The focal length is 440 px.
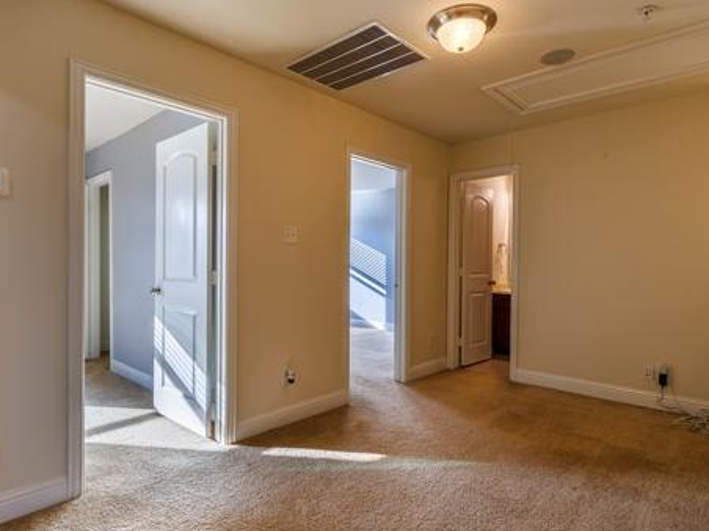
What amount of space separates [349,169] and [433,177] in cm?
128

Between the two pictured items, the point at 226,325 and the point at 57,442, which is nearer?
the point at 57,442

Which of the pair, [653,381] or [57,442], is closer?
[57,442]

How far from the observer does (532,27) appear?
239 cm

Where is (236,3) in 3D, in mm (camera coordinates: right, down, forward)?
(-591, -1305, 2183)

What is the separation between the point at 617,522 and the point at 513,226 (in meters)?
2.79

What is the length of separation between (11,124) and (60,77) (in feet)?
1.05

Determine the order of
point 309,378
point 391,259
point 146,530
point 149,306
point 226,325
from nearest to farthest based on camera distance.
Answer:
point 146,530 < point 226,325 < point 309,378 < point 149,306 < point 391,259

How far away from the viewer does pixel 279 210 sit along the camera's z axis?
3.05m

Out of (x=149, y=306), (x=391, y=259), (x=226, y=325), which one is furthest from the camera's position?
(x=391, y=259)

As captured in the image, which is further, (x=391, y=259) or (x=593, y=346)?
(x=391, y=259)

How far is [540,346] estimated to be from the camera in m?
4.17

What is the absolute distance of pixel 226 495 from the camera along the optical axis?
2.17m

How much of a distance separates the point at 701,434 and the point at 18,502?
3970mm

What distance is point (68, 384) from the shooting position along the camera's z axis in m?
2.08

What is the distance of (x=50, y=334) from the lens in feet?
6.67

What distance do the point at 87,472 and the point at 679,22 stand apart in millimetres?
3947

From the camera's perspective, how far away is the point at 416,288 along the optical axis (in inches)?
169

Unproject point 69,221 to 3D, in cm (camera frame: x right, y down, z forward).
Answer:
(-134, -21, 206)

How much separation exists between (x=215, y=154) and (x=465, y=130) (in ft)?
8.27

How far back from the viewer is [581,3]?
2177mm

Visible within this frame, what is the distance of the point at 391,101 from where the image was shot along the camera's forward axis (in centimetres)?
349

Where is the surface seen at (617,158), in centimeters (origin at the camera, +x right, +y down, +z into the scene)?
(219, -89, 372)
